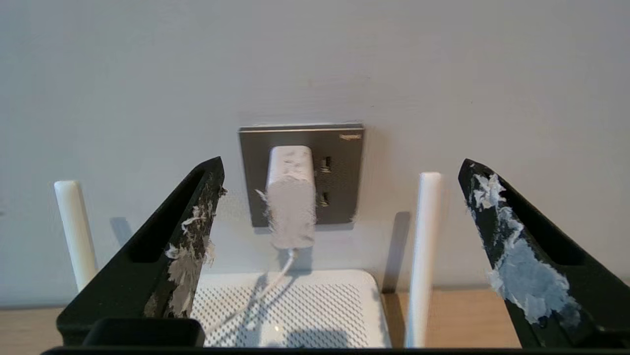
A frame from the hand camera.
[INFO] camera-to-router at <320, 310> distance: 28.7 cm
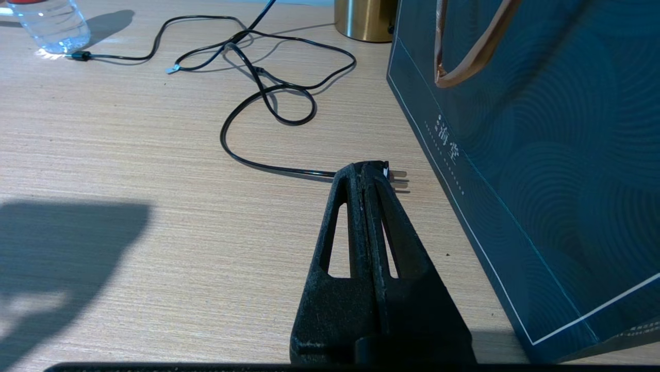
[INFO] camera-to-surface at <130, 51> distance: 43.0 cm
